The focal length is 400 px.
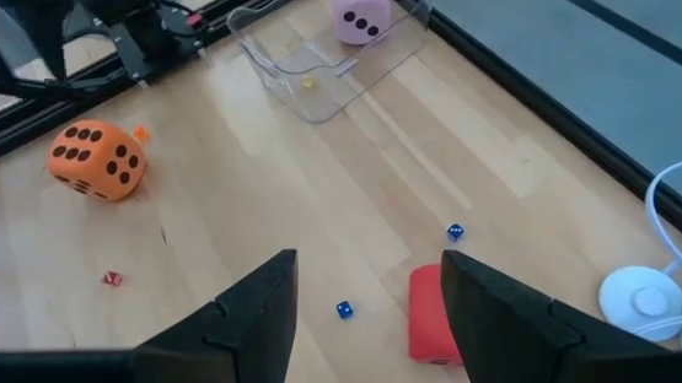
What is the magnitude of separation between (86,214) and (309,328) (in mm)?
348

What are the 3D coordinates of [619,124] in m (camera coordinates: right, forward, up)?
(1.030, 1.477, 0.247)

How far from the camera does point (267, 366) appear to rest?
74 mm

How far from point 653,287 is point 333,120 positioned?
0.397 meters

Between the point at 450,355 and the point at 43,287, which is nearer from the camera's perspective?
the point at 450,355

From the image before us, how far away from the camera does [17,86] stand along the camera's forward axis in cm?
54.9

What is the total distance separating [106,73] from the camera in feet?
2.127

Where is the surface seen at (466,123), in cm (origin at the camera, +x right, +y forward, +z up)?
(16.2, 51.9, 8.8)

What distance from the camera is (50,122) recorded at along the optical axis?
0.611 m

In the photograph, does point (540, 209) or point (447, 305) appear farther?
point (540, 209)

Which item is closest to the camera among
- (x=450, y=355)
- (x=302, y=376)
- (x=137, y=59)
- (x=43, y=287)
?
(x=450, y=355)

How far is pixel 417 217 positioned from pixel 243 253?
20.9cm

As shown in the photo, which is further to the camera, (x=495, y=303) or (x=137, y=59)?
(x=137, y=59)

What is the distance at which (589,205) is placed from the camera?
0.445 m

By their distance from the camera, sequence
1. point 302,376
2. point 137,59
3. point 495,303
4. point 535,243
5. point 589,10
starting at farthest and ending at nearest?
point 589,10, point 137,59, point 535,243, point 302,376, point 495,303

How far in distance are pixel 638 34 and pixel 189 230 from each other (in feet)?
6.471

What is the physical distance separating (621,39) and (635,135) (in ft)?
1.603

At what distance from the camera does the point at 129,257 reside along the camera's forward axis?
491 millimetres

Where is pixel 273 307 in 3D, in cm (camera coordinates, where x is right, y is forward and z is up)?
(-1.3, 7.7, -2.3)

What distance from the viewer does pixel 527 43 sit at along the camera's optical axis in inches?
67.60

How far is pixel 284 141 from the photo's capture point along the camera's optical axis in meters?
0.545

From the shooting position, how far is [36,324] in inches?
18.24

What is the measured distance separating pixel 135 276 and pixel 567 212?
20.02 inches
